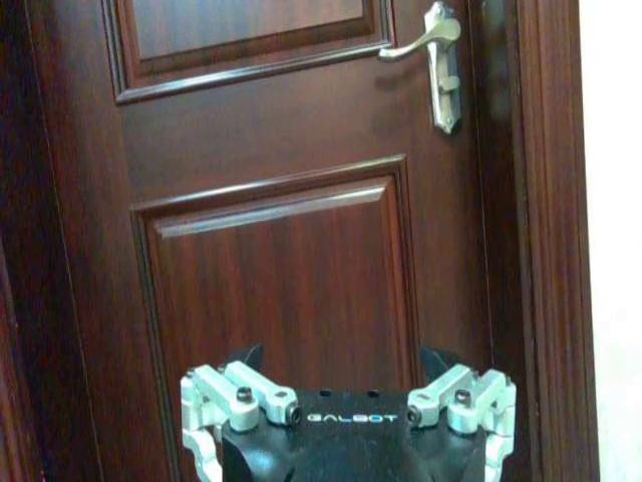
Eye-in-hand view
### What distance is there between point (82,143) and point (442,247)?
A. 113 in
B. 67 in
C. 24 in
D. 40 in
C.

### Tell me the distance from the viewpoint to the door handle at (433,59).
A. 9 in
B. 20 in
B.

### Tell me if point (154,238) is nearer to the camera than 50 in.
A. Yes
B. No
A.

